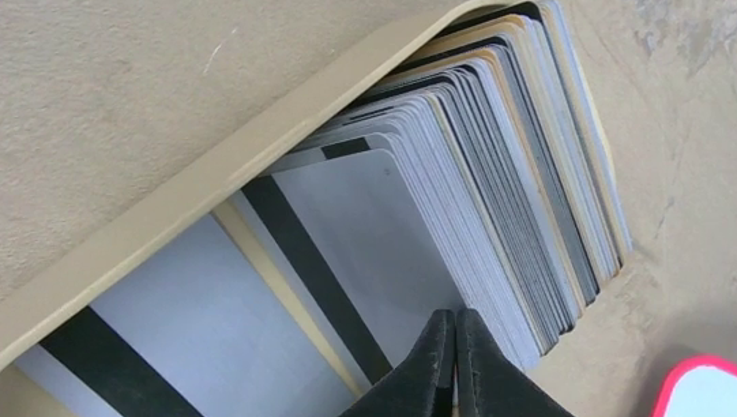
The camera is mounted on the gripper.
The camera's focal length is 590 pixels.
| estimated depth of point (8, 37) | 14.1cm. |
| point (53, 130) vs point (60, 293) closest | Point (60, 293). |
| which farther point (733, 100) or point (94, 369) | Point (733, 100). |
| viewer distance to point (240, 369) | 16.6cm. |
| distance from camera to point (61, 402) | 14.5cm. |
| distance from point (733, 100) to point (8, 37) | 33.0cm. |
